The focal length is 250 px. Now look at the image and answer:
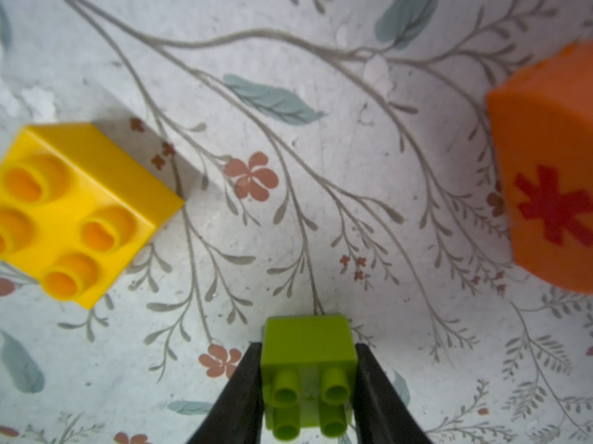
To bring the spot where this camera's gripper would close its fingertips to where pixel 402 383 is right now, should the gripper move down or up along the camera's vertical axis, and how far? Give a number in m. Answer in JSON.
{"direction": "down", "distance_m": 0.022}

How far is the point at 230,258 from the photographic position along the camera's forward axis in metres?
0.089

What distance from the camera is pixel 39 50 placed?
2.59 inches

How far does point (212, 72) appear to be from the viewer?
69 mm

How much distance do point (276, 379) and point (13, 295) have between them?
0.308 feet

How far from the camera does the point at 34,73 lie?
0.067 meters

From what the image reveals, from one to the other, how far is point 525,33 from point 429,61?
2.9 cm

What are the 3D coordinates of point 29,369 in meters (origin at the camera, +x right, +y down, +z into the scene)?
(-0.103, 0.053, 0.102)

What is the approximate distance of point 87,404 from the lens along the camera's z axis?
110 millimetres

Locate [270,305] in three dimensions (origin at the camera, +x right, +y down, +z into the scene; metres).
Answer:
(-0.010, 0.030, 0.097)

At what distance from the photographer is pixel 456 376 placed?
11.7cm

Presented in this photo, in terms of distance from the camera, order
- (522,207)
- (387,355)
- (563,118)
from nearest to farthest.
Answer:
(563,118), (522,207), (387,355)

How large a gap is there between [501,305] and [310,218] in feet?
0.302

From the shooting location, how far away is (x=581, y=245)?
64 mm

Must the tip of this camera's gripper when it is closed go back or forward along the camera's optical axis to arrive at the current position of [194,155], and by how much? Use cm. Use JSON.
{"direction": "back", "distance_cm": 2.0}

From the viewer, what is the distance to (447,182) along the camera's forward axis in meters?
0.083

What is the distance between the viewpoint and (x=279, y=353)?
85 mm

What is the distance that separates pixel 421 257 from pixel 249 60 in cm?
8.5

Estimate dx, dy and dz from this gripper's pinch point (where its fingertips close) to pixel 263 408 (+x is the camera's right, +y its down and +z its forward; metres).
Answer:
(-0.017, 0.014, -0.005)

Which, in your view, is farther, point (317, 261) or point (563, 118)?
point (317, 261)

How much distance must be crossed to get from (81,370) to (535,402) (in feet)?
0.712

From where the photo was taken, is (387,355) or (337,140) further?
(387,355)

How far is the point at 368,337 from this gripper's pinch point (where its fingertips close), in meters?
0.027

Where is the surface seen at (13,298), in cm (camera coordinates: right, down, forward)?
(-9.7, 2.5, 9.1)

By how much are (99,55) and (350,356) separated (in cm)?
10.8

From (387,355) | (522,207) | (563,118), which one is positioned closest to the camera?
(563,118)
